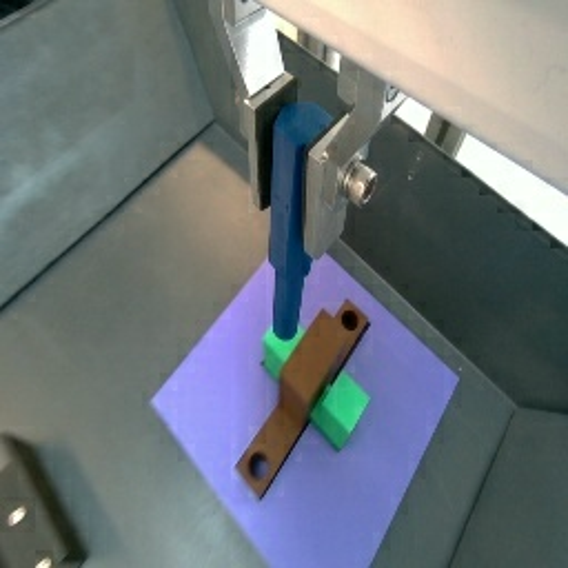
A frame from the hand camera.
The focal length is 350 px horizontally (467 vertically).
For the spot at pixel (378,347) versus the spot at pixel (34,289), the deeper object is the spot at pixel (34,289).
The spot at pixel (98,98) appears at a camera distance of 49 centimetres.
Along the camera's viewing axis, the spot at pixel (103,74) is 49 centimetres out.
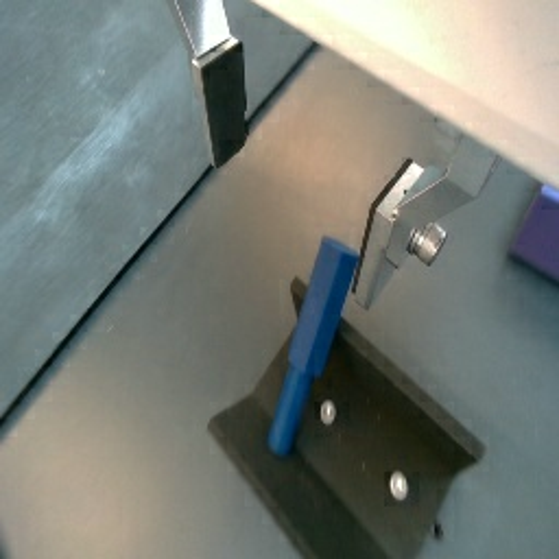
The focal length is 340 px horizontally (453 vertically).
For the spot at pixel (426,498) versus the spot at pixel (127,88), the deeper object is the spot at pixel (127,88).
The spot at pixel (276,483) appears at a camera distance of 19 centimetres.
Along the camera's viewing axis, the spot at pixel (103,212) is 29 centimetres out.
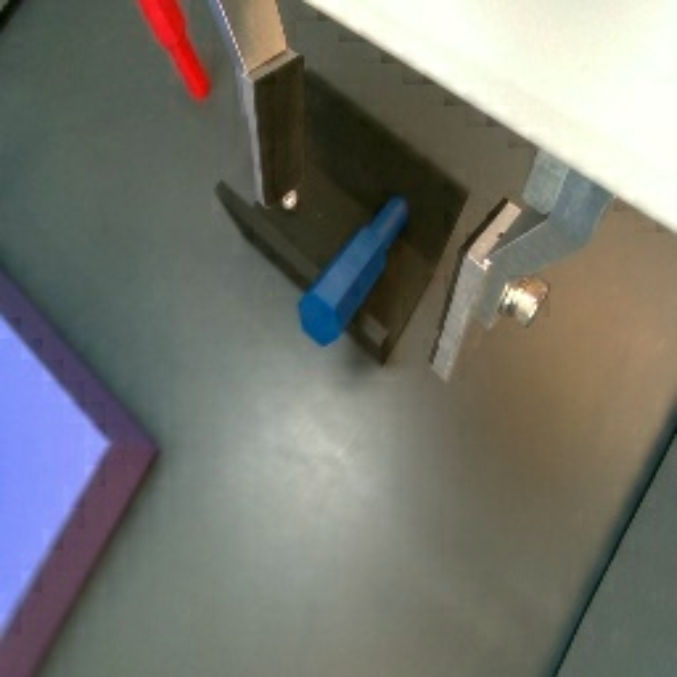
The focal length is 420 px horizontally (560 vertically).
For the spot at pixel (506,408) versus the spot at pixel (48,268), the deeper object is the spot at pixel (48,268).
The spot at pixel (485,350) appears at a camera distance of 25 centimetres.
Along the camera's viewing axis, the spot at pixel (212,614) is 25 centimetres out.
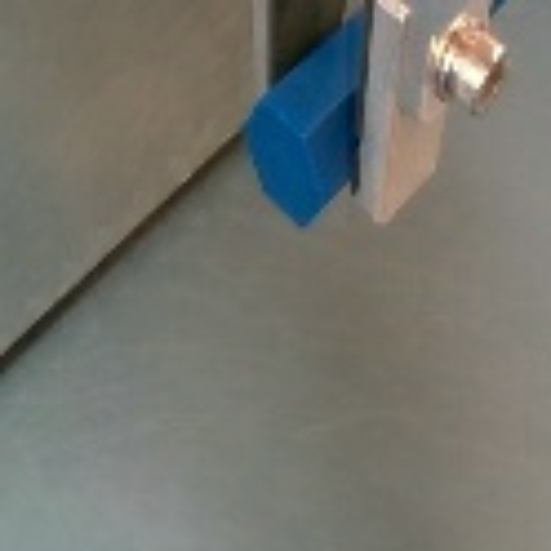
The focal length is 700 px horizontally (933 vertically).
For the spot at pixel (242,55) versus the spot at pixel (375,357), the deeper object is the spot at pixel (242,55).
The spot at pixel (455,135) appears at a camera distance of 27 centimetres.
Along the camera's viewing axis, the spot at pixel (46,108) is 24 centimetres out.
